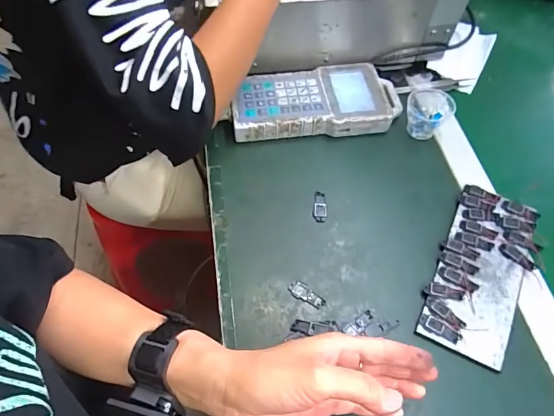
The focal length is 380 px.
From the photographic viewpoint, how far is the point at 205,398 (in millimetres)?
266

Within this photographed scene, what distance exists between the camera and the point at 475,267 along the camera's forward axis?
1.319 ft

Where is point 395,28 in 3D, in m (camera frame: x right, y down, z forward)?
(0.156, -0.235, 0.524)

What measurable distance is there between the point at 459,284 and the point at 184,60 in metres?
0.361

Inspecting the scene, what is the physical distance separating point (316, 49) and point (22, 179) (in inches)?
50.77

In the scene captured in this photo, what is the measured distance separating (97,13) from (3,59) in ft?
0.842

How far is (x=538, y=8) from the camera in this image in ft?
2.284

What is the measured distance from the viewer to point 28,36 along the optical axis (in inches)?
19.27

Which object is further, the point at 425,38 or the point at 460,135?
the point at 425,38

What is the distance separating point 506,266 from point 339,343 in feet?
0.773

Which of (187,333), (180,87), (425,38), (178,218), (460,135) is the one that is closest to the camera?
(187,333)

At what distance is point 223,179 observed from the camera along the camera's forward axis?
1.530 ft

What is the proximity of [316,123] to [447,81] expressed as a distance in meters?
0.215

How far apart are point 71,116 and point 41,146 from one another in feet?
0.269

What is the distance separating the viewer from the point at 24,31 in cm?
48.4

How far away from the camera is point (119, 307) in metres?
0.319

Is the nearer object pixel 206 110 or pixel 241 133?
pixel 206 110

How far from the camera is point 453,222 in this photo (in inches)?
17.08

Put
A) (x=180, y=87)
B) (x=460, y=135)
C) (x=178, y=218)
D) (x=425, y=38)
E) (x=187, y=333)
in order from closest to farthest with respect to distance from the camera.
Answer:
1. (x=187, y=333)
2. (x=180, y=87)
3. (x=460, y=135)
4. (x=425, y=38)
5. (x=178, y=218)

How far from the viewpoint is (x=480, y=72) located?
579mm

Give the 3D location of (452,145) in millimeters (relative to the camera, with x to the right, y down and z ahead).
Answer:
(220, -77, 489)

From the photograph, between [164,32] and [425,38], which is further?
[425,38]

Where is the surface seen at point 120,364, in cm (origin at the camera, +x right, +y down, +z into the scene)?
(-12.4, 12.4, 29.4)
